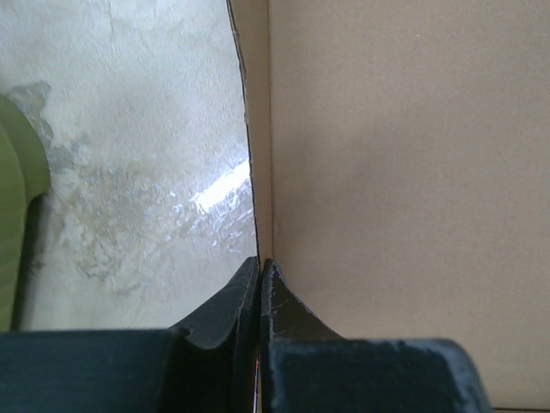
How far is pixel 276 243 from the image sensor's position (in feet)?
0.624

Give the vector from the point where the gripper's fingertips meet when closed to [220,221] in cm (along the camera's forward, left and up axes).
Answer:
(5.0, 2.7, 1.7)

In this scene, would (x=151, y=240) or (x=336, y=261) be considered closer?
(x=336, y=261)

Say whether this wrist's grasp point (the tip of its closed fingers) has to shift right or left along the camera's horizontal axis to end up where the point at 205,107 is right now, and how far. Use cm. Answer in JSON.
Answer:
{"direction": "left", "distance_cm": 3.3}

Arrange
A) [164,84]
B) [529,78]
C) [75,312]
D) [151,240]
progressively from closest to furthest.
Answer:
[529,78]
[164,84]
[151,240]
[75,312]

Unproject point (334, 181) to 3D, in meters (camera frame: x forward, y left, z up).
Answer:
(0.178, -0.029, 0.015)

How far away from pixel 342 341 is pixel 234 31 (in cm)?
16.2

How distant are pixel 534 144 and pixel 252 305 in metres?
0.158

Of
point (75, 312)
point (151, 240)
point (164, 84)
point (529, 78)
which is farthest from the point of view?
point (75, 312)

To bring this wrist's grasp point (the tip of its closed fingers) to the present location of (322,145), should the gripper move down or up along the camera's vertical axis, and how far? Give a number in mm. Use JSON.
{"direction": "up", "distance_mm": 57}

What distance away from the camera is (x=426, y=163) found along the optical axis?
17.0cm

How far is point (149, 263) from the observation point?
21.4 centimetres

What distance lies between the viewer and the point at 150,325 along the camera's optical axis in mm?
226

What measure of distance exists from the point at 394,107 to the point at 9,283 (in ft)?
0.802

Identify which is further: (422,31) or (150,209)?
(150,209)

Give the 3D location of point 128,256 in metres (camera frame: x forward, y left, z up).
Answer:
(0.216, 0.098, -0.031)

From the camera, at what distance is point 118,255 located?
0.217 metres

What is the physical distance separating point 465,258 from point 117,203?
0.672 ft

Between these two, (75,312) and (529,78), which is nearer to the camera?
(529,78)

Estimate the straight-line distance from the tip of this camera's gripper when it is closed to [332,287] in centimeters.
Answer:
6.1

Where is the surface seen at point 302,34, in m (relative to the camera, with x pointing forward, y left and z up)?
(0.164, -0.011, 0.086)

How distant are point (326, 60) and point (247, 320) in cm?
13.5

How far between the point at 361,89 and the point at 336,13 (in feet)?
0.125

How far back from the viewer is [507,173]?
0.540 ft

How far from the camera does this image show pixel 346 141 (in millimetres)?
173

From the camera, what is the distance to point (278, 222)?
18.7 cm

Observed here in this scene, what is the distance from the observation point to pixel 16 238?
194 millimetres
